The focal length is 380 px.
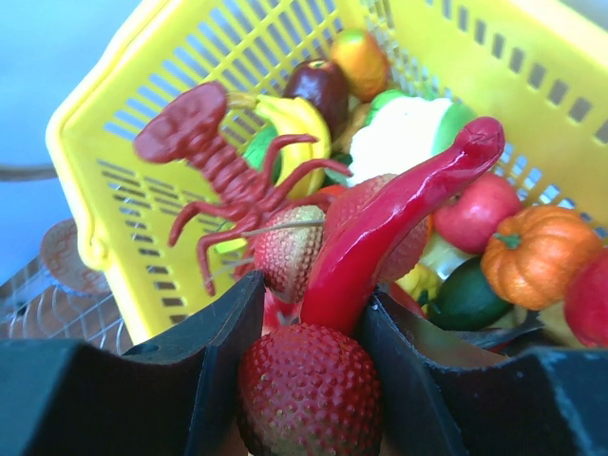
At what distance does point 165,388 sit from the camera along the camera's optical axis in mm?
31

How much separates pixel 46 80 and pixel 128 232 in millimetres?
221

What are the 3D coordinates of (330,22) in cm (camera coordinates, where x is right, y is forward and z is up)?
(1.9, 38.4, 21.9)

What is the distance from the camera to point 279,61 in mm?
391

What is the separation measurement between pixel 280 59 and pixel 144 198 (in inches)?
7.83

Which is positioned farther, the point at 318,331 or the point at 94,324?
the point at 94,324

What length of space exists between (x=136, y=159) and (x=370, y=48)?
25.9 cm

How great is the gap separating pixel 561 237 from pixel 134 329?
0.30 m

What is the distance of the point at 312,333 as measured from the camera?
0.10 meters

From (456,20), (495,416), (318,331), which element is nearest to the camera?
(495,416)

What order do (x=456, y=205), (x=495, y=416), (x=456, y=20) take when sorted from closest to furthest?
1. (x=495, y=416)
2. (x=456, y=20)
3. (x=456, y=205)

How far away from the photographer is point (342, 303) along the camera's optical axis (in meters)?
0.11

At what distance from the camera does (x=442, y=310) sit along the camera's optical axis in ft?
1.15

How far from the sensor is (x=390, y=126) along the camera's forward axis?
0.30 meters

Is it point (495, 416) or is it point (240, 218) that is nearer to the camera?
point (495, 416)

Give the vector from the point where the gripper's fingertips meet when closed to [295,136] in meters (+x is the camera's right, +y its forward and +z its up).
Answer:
(-0.011, 0.145, 0.095)

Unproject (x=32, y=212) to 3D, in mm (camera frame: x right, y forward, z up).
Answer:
(-391, 518, 30)

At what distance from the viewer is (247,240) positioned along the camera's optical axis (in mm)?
358

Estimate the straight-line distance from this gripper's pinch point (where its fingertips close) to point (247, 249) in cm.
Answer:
22.5

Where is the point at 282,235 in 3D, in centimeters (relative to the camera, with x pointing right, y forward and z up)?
(-1.1, 13.7, 0.0)

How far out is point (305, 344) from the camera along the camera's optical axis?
3.54 inches

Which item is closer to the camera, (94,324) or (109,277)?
(109,277)

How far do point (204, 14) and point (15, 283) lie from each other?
573 millimetres

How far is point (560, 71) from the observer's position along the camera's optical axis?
19.9 centimetres

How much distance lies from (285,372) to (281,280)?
0.183ft

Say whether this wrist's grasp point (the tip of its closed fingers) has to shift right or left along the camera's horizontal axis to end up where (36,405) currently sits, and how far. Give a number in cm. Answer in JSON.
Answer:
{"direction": "left", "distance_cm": 2.1}

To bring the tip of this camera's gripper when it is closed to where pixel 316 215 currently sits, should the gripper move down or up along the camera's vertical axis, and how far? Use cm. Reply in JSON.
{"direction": "up", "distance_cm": 2.5}
